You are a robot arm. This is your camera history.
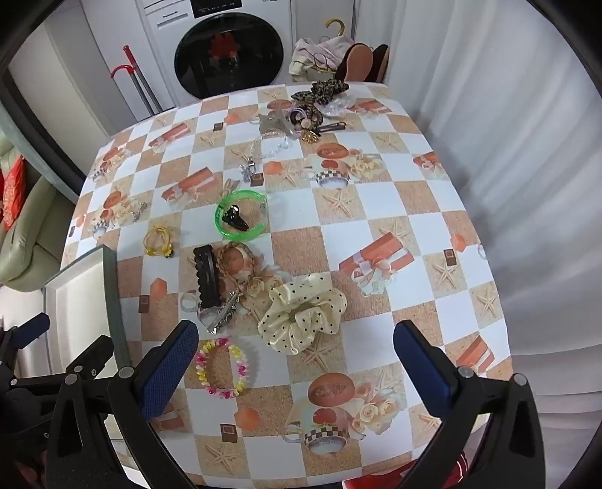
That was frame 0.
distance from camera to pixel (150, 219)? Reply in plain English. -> The estimated depth of pixel (150, 219) from the camera is 32.2 centimeters.
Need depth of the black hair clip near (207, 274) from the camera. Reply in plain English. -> The camera is separated from the black hair clip near (207, 274) by 27.9 centimeters.
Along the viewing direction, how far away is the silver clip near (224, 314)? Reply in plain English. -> The silver clip near (224, 314) has a depth from the camera of 25.7 centimeters.
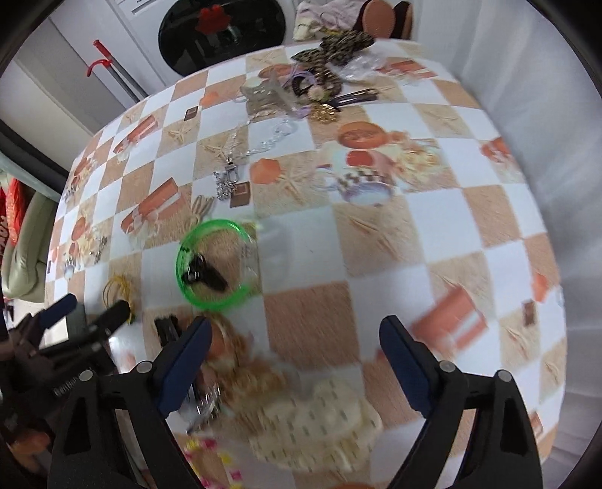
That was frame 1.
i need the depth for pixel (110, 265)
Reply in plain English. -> In this image, the depth of pixel (110, 265) is roughly 21.6 centimeters.
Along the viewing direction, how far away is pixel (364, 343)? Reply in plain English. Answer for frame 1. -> From the lens, pixel (364, 343) is about 15.9 centimeters away.
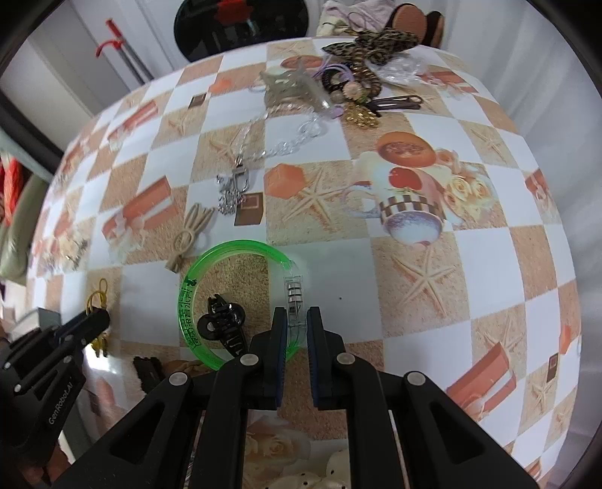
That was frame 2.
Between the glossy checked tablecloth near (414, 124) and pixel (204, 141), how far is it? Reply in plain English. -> A string stretched from pixel (204, 141) to the glossy checked tablecloth near (414, 124) would measure 19.6 centimeters.
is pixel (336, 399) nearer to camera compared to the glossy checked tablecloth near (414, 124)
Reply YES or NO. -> YES.
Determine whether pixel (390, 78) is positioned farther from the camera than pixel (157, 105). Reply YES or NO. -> NO.
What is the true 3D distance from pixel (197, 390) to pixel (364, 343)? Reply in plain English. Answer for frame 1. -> The actual distance between pixel (197, 390) and pixel (364, 343) is close to 14.6 centimeters.
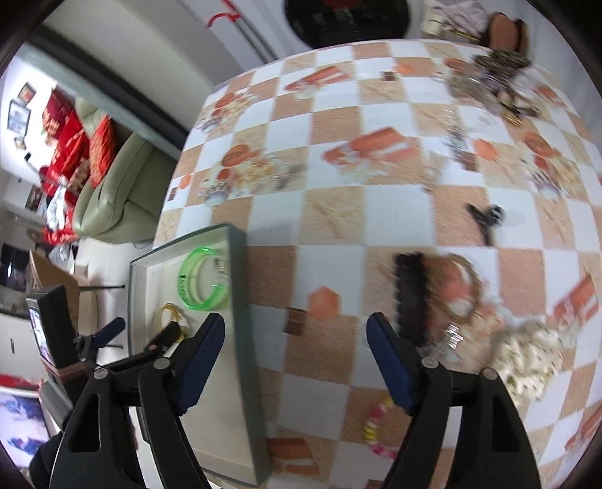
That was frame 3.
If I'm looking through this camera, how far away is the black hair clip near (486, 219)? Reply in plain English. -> From the viewpoint of this photo, the black hair clip near (486, 219) is 16.2 centimeters away.
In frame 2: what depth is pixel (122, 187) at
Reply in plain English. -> Looking through the camera, pixel (122, 187) is about 18.9 centimeters away.
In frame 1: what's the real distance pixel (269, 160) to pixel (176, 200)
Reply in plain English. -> A straight line from pixel (269, 160) to pixel (176, 200) would be 10.8 centimeters long.
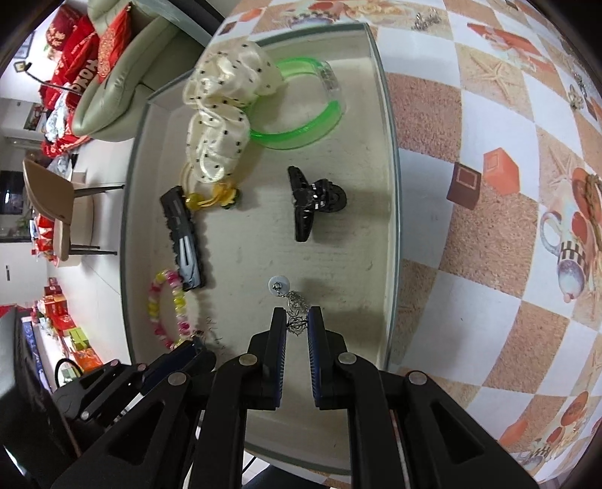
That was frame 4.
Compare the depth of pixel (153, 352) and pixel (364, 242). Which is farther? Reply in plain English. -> Comparing pixel (364, 242) and pixel (153, 352), the more distant object is pixel (153, 352).
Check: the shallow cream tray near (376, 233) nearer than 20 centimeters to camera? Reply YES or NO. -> YES.
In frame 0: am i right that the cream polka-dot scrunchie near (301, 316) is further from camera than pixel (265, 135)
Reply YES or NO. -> NO.
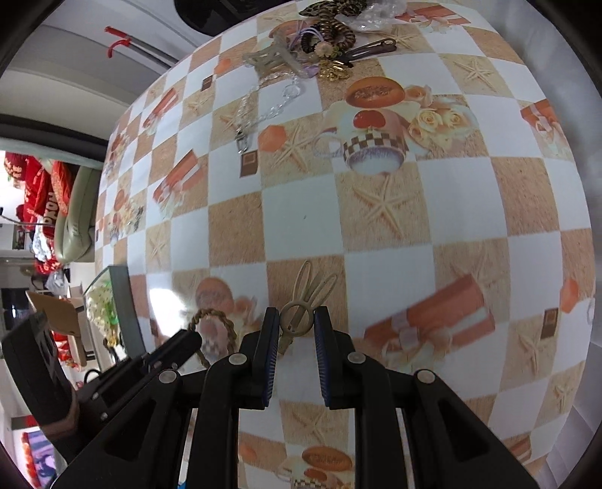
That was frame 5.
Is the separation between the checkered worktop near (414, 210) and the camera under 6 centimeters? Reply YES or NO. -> NO.
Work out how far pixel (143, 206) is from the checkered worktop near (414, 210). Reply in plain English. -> A string stretched from pixel (143, 206) to the checkered worktop near (414, 210) would measure 34.2 centimeters.
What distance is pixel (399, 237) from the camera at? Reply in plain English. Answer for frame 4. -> The image puts pixel (399, 237) at a depth of 9.2 centimeters.
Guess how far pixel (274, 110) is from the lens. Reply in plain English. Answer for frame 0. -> From the look of it, pixel (274, 110) is 40.1 centimeters from the camera.
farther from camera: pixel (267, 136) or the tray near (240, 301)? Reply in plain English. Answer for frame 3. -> Of pixel (267, 136) and the tray near (240, 301), the camera is farther from pixel (267, 136).
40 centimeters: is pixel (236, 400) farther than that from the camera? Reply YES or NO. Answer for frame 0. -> NO.
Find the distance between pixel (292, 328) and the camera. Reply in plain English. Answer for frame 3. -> Along the camera's viewing axis, pixel (292, 328) is 21.6 centimeters out.
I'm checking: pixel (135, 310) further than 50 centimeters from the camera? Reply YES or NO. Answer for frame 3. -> NO.
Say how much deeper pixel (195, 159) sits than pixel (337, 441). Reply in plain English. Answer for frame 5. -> The camera's distance to pixel (195, 159) is greater than its distance to pixel (337, 441) by 7.5 centimeters.
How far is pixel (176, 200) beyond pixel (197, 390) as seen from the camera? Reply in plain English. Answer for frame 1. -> The difference in camera distance, pixel (176, 200) minus pixel (197, 390), is 5.3 centimeters.
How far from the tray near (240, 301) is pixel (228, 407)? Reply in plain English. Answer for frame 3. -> Pixel (228, 407) and the tray near (240, 301) sit about 12.7 centimeters from each other.
